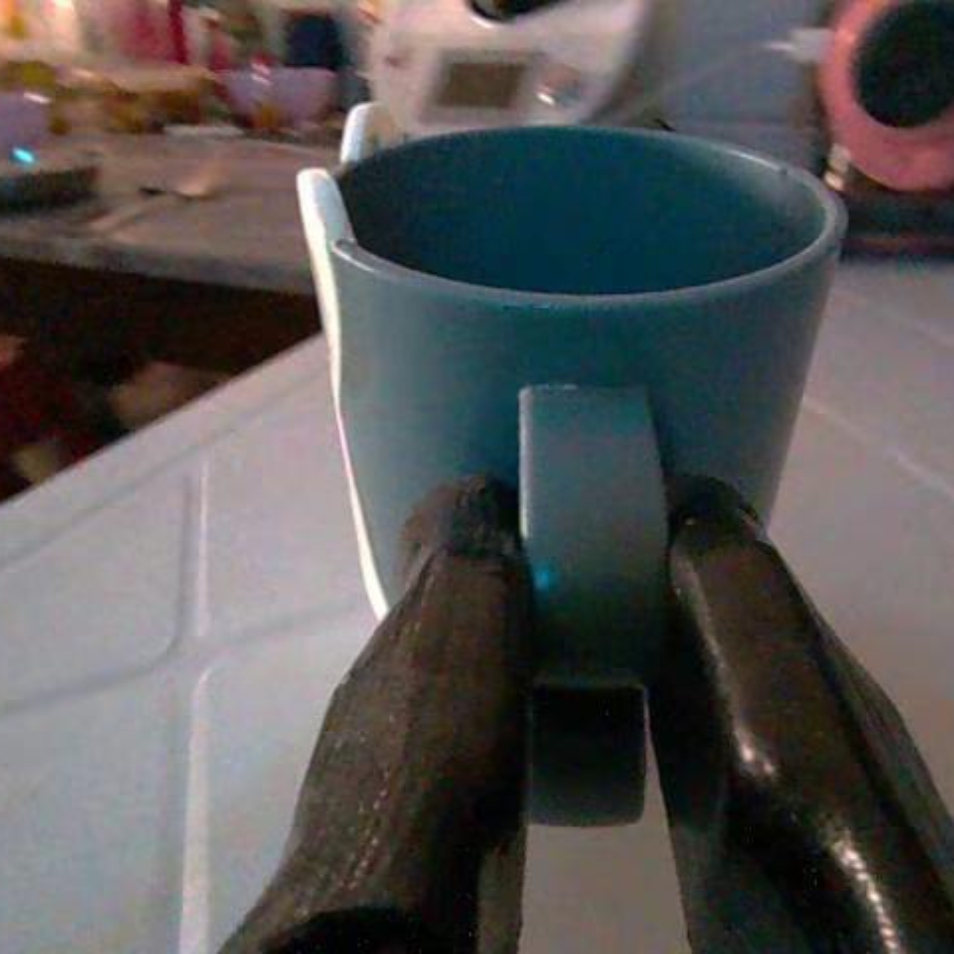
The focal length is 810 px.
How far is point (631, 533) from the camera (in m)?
0.075
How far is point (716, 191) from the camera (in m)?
0.147
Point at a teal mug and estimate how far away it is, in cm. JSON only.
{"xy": [571, 313], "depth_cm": 8.5}
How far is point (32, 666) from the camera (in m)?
0.166
